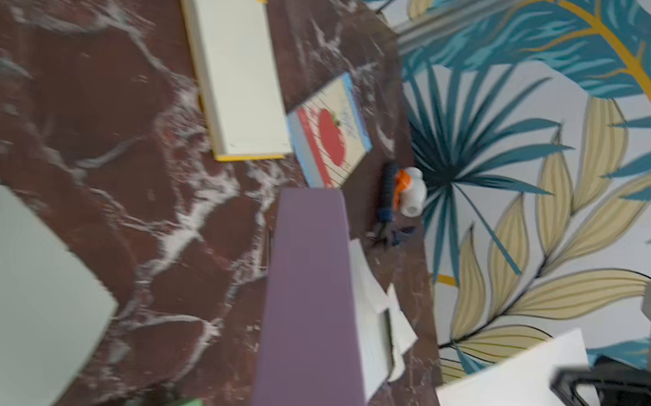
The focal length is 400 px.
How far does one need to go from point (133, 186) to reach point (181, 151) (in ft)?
0.17

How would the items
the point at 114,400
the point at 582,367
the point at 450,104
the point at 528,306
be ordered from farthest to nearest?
the point at 450,104, the point at 528,306, the point at 582,367, the point at 114,400

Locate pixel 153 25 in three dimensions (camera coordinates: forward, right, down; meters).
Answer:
(0.286, -0.121, -0.113)

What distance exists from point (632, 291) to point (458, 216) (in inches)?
11.23

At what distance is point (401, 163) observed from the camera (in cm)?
70.9

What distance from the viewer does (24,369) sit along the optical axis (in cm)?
17.0

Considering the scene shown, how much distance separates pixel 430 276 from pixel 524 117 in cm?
31.3

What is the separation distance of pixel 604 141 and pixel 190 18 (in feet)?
2.17

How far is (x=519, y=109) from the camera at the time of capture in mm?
755

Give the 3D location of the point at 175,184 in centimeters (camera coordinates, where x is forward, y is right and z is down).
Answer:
(27.5, -10.6, -1.1)

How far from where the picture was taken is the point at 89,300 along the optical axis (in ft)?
0.67

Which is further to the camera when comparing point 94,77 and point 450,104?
point 450,104

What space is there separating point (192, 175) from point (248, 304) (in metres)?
0.11

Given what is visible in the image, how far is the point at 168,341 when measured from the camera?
24.5cm

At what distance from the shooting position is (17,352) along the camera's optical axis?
0.554 ft

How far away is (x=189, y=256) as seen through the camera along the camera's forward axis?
0.896 ft

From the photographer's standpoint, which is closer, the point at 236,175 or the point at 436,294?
the point at 236,175

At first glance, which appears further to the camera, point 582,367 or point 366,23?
point 366,23

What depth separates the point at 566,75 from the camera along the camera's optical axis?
2.375 ft

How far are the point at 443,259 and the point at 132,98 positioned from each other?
679mm

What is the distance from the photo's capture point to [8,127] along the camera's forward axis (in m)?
0.19

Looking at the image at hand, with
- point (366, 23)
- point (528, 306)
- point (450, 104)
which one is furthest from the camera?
point (450, 104)

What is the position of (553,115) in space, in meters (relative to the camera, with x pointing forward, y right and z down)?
(0.730, 0.374, -0.130)
